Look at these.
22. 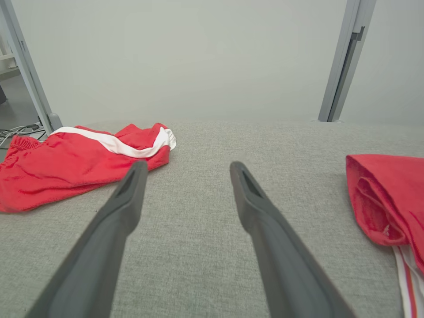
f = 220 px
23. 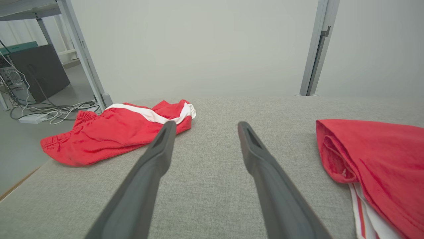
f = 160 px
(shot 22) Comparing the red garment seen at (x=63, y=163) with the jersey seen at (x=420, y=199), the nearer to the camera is the jersey.
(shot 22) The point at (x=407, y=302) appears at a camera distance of fifteen centimetres.
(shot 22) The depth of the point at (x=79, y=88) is seventy-three centimetres.
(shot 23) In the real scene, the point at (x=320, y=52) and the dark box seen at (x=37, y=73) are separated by two hundred fourteen centimetres, point to point.
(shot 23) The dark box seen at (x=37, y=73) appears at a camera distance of one hundred thirty-seven centimetres.
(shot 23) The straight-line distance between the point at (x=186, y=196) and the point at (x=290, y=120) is twenty-three centimetres.
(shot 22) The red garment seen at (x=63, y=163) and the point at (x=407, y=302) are thirty-five centimetres apart.
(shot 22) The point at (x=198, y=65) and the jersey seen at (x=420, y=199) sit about fifty-nine centimetres from each other.
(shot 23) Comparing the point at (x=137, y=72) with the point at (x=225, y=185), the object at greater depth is the point at (x=137, y=72).
